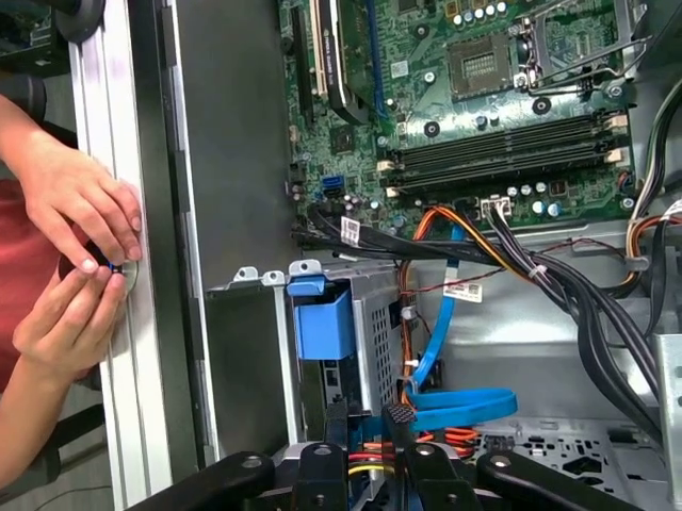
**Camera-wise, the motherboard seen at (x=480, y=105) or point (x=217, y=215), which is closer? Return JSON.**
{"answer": "point (x=217, y=215)"}

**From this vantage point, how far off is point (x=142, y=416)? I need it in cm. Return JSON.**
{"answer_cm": 47.4}

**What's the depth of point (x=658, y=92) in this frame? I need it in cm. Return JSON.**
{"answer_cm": 26.7}

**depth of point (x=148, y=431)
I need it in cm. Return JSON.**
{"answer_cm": 46.7}

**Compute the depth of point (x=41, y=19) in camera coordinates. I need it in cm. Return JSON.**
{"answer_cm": 159.4}

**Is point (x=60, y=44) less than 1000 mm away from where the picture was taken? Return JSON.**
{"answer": false}

